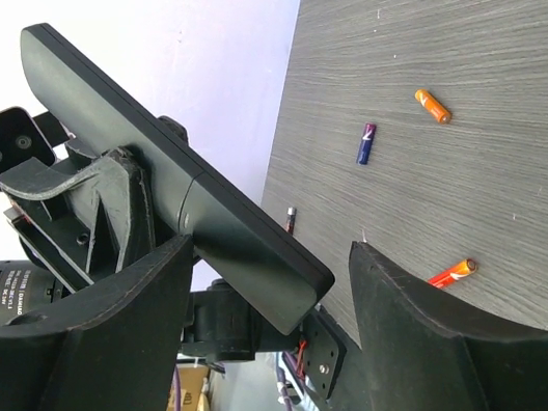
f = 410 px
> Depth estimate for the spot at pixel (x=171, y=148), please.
Around 5.4 in.
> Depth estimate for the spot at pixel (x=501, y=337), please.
Around 2.4 in.
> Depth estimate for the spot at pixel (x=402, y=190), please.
Around 14.4 in.
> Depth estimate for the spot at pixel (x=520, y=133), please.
Around 10.3 in.
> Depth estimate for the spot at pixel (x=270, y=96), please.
Around 28.3 in.
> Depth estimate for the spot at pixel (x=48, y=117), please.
Around 10.3 in.
